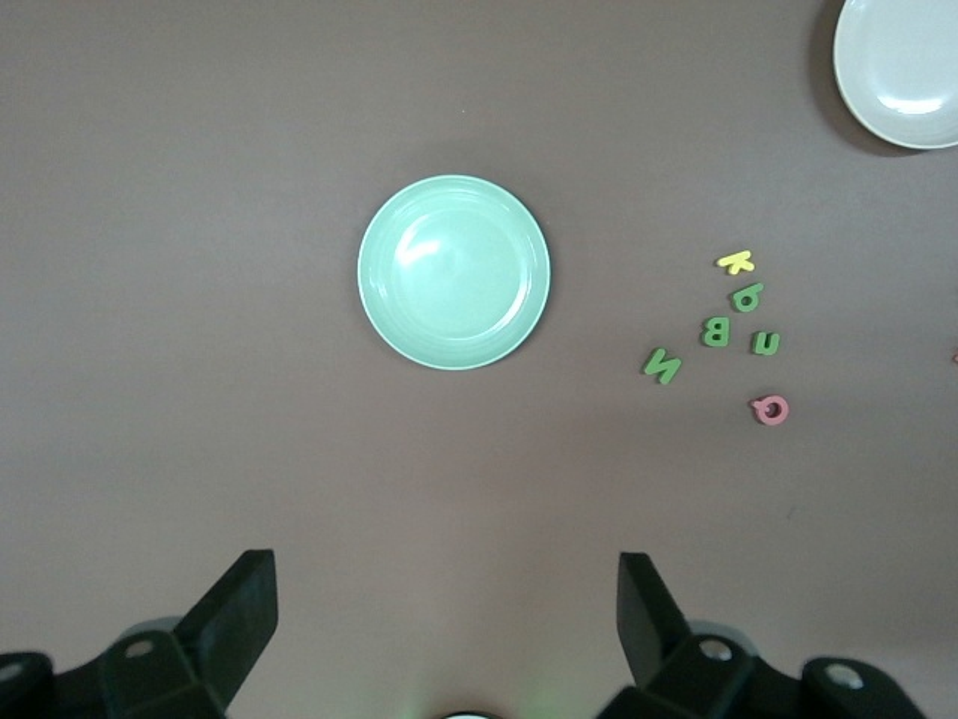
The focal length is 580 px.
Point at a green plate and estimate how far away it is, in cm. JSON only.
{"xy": [452, 270], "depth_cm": 62.0}
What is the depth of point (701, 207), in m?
0.605
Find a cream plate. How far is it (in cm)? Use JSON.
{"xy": [906, 68], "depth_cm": 56.9}
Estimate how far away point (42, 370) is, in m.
0.655
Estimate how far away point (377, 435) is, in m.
0.655
